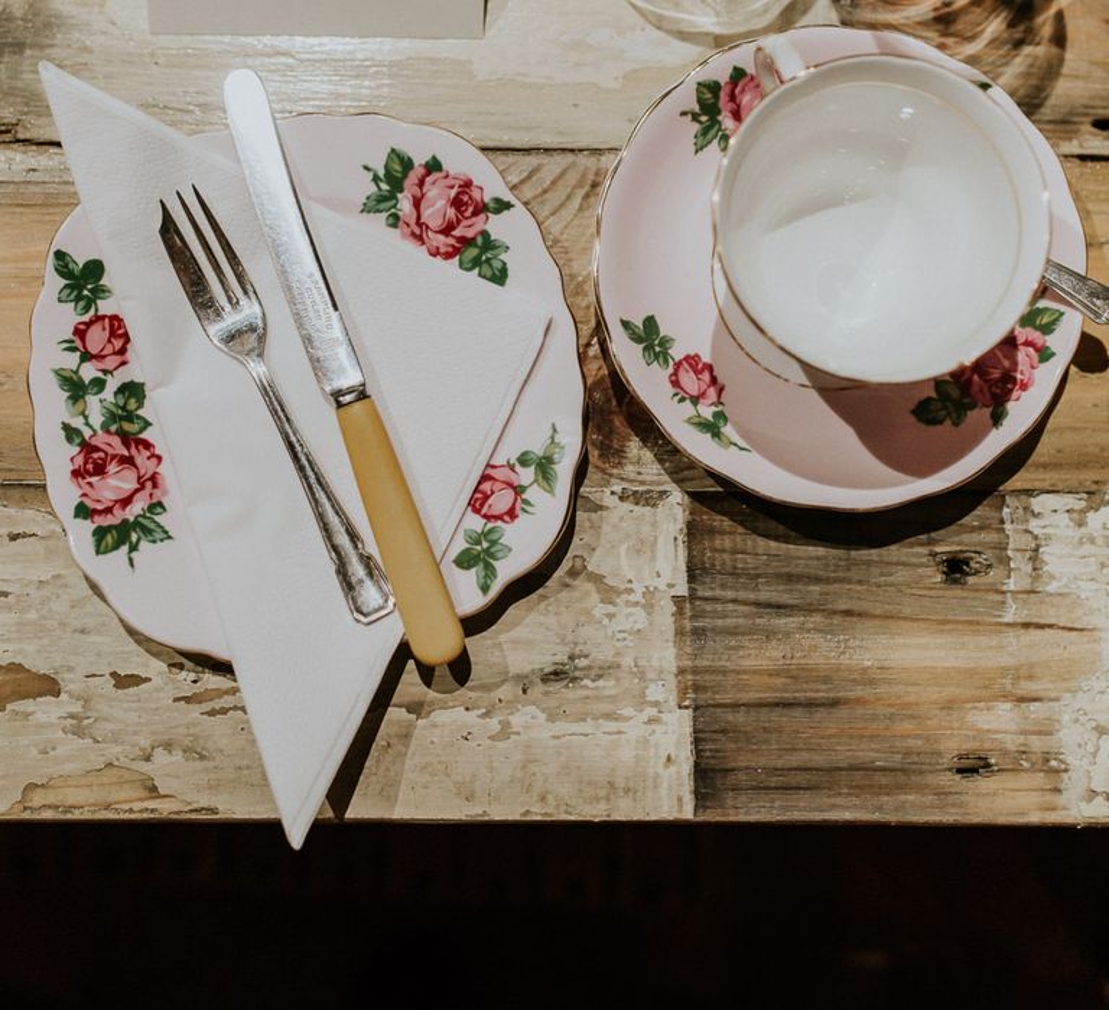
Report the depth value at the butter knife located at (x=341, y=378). Roughly 41.3 centimetres.
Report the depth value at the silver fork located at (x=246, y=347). Roughly 41.4 centimetres.
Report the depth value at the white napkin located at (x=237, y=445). Roughly 41.5 centimetres.
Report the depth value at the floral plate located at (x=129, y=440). Roughly 42.1 centimetres.
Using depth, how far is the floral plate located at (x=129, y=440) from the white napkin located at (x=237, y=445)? I'd say 3.4 centimetres.
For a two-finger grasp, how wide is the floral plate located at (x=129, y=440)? That'd be about 16.6 centimetres.
